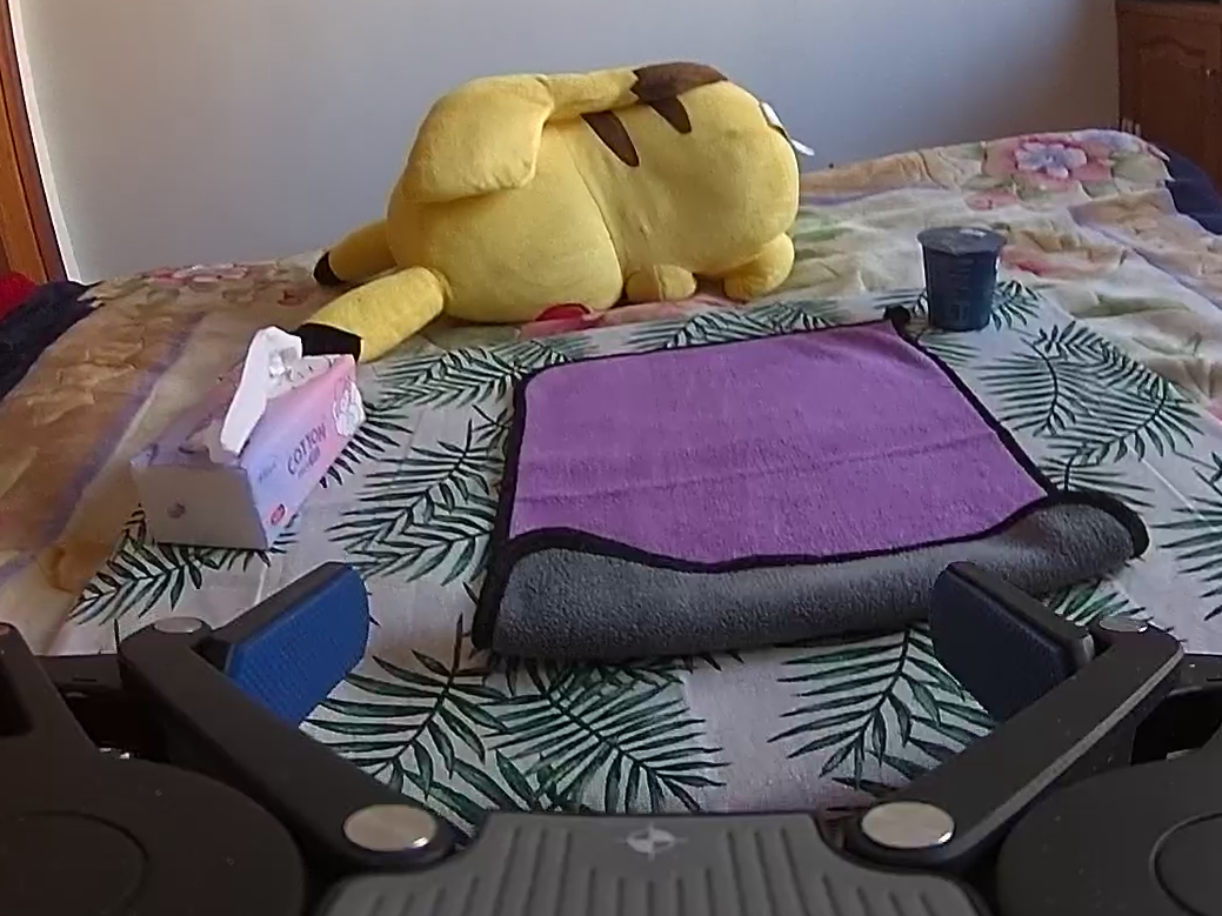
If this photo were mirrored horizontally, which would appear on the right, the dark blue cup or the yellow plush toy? the yellow plush toy
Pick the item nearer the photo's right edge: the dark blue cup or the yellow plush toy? the dark blue cup
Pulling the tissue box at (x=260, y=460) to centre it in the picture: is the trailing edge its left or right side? left
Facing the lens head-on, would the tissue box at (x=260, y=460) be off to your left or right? right
